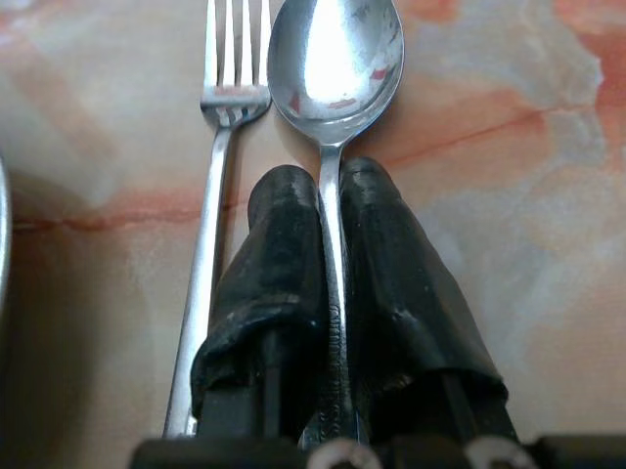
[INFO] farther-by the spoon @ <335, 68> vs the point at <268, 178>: 20 mm
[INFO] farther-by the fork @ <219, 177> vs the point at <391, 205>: 34 mm
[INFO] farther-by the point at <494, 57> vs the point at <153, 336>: 36 mm
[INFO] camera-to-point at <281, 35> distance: 112 mm
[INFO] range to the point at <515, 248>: 97 mm
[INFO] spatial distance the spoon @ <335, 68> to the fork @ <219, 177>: 45 mm
